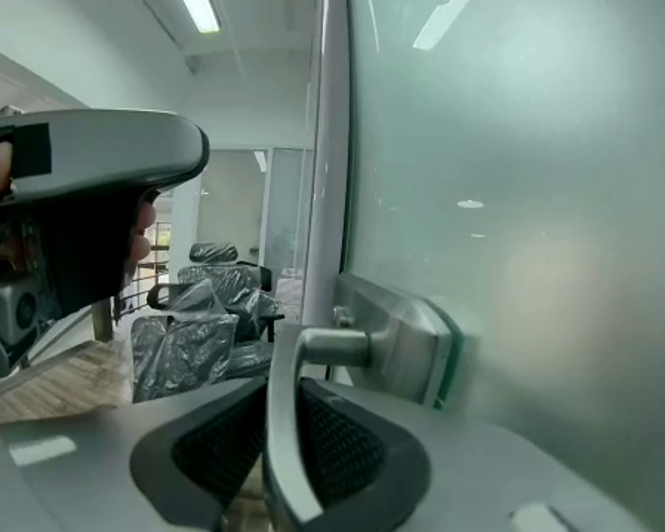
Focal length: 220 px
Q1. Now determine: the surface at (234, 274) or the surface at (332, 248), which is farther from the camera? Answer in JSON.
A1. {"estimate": "surface at (234, 274)"}

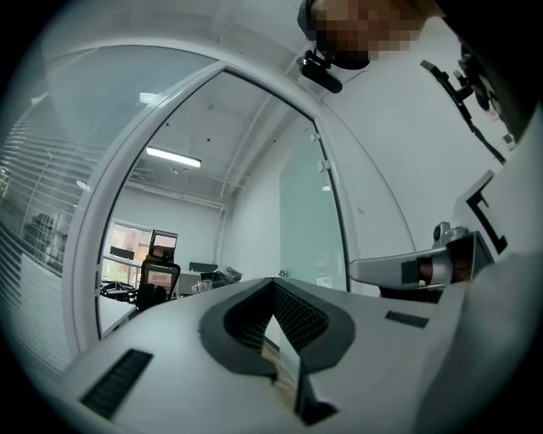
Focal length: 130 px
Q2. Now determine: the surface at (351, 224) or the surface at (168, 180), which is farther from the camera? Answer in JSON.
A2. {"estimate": "surface at (168, 180)"}

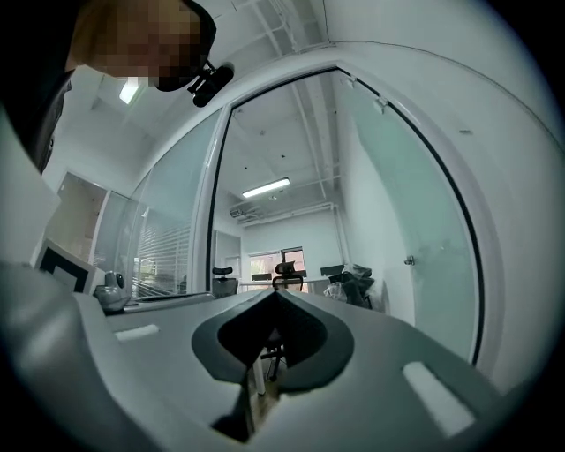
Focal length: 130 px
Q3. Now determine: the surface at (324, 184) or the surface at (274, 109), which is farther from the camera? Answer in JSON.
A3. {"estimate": "surface at (324, 184)"}

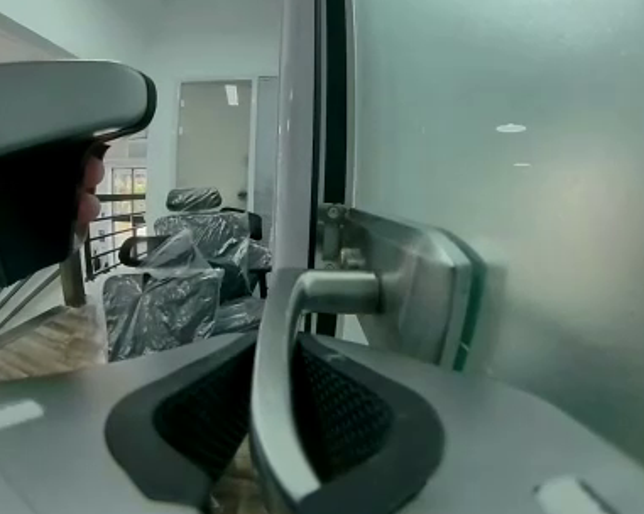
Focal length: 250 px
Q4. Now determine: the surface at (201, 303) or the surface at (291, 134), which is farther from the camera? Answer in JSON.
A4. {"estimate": "surface at (201, 303)"}

